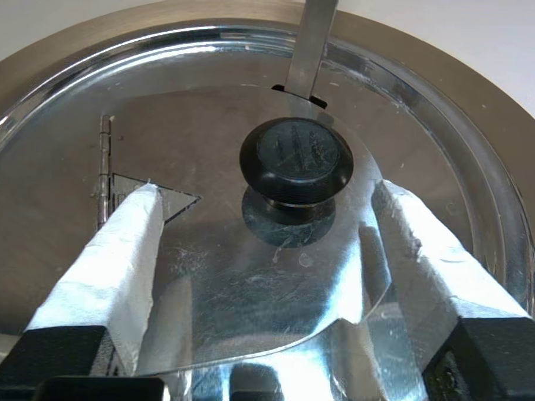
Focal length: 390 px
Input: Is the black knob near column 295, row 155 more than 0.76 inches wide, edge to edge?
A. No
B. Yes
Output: B.
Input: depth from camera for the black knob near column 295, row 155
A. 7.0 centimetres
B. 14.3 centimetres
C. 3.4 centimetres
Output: B.
